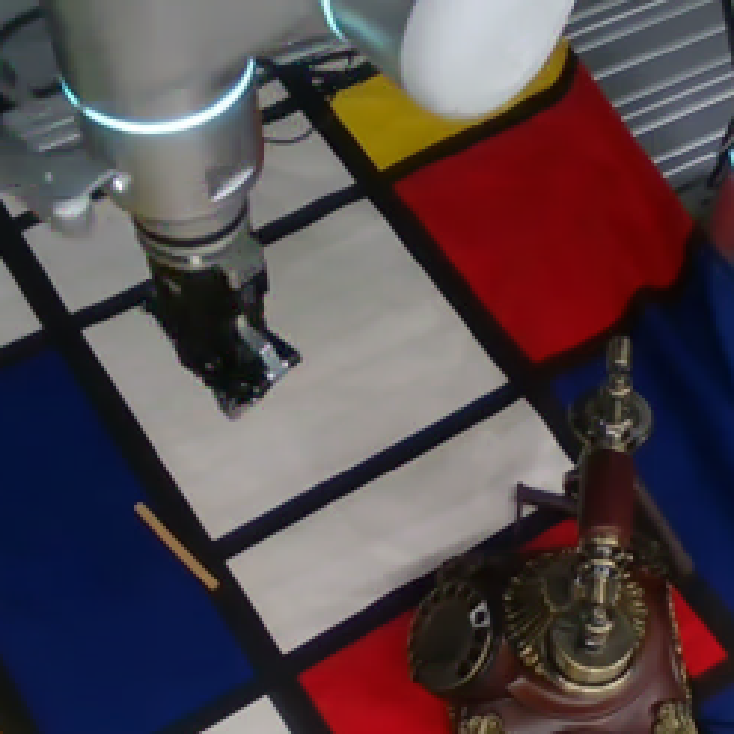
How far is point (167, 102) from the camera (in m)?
0.686
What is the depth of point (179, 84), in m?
0.680
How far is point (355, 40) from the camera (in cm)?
67.2
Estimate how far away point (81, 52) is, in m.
0.662
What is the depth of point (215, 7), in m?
0.653
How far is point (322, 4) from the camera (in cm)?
67.2
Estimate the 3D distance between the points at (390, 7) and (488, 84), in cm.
5.9
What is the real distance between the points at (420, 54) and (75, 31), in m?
0.165
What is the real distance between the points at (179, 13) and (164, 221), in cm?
14.1
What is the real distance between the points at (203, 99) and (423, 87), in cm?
12.0
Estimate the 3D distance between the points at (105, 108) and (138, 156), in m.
0.033
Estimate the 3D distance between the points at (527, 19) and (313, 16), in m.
0.110
